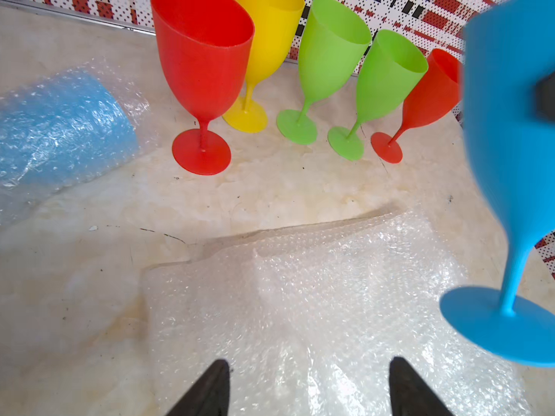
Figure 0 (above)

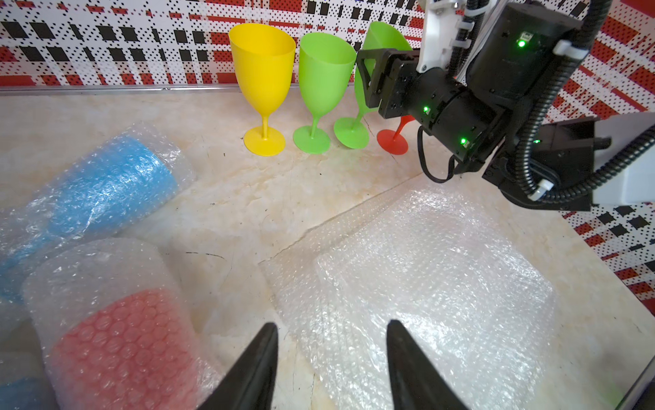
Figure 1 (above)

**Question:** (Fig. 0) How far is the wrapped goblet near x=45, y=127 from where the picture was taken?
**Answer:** ~215 millimeters.

